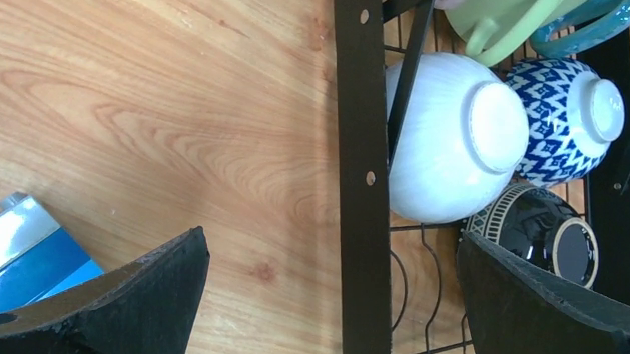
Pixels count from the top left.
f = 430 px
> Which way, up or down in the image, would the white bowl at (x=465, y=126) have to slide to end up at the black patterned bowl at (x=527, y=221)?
Down.
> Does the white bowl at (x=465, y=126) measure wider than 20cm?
Nope.
